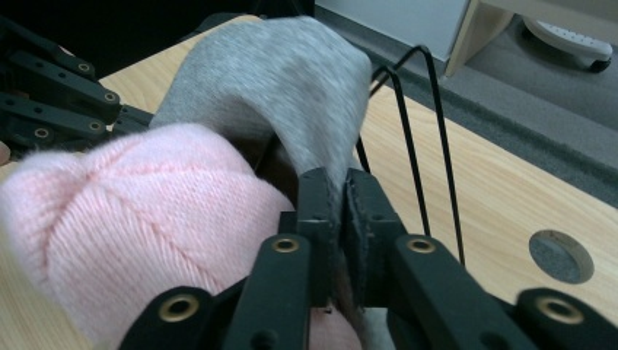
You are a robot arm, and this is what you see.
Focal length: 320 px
Need depth of the spot at pixel (147, 156) from the camera.
A) 0.090 metres
B) 0.388 metres
C) 0.186 metres
D) 0.806 metres

A

In this picture, how far from the camera is the spot at pixel (470, 231)?
A) 0.182 metres
B) 0.288 metres
C) 0.455 metres
D) 0.720 metres

B

What is the depth value of the round grey grommet located at (560, 255)?
A) 0.192 metres
B) 0.276 metres

B

Give me the range from the camera to the pink cloth located at (146, 225).
A) 0.050 metres
B) 0.075 metres

B

Tell me how far into the scene the spot at pixel (117, 289) sits, measured from the camera.
A) 0.249 metres
B) 0.136 metres
C) 0.074 metres

C

What distance separates the spot at pixel (88, 118) from the camera?
A) 0.082 metres
B) 0.162 metres
C) 0.320 metres
D) 0.635 metres

B

Range to the spot at pixel (405, 41)?
A) 5.039 metres
B) 2.660 metres
C) 1.405 metres
D) 9.543 metres

C

i need the depth for the spot at pixel (465, 143)
A) 0.808 metres
B) 0.534 metres
C) 0.353 metres

C

